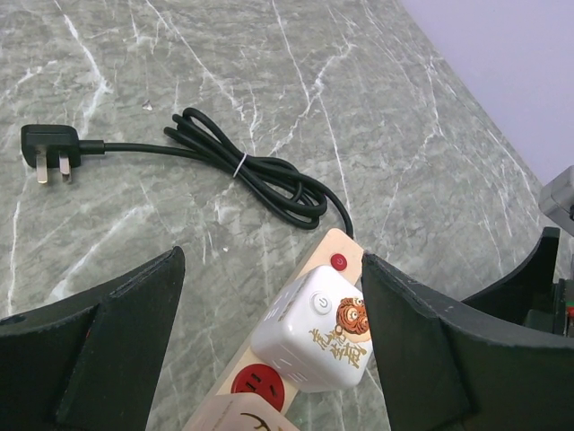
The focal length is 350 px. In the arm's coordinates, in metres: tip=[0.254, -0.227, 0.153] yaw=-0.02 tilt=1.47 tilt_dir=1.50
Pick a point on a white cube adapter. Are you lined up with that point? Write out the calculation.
White cube adapter: pixel (313, 333)
Spot straight below the gripper: (197, 336)
Error right in the picture: about 0.046 m
Error up in the picture: about -0.014 m
Picture right, in the arm's axes = (cos(yaw), sin(yaw)) = (cos(-0.02), sin(-0.02)) = (1.000, -0.020)
Picture up, in the arm's axes = (-sin(yaw), cos(yaw)) = (0.020, 1.000)
Move = error right * picture right + error up * picture up = 0.046 * (1.000, -0.020) + (-0.014) * (0.020, 1.000) = (0.046, -0.015) m
Target = tip + move = (0.254, -0.227) + (0.046, -0.015) = (0.300, -0.242) m
Distance to move = sqrt(0.046^2 + (-0.015)^2) = 0.048 m
Lined up (within 0.02 m)? 0.048 >= 0.02, so no
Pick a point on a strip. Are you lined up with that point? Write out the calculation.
Strip: pixel (336, 246)
Spot straight below the gripper: (197, 336)
Error right in the picture: about 0.104 m
Error up in the picture: about 0.083 m
Picture right, in the arm's axes = (cos(yaw), sin(yaw)) = (cos(-0.02), sin(-0.02)) = (1.000, -0.020)
Picture up, in the arm's axes = (-sin(yaw), cos(yaw)) = (0.020, 1.000)
Move = error right * picture right + error up * picture up = 0.104 * (1.000, -0.020) + 0.083 * (0.020, 1.000) = (0.106, 0.081) m
Target = tip + move = (0.254, -0.227) + (0.106, 0.081) = (0.360, -0.146) m
Distance to move = sqrt(0.106^2 + 0.081^2) = 0.133 m
Lined up (within 0.02 m)? 0.133 >= 0.02, so no
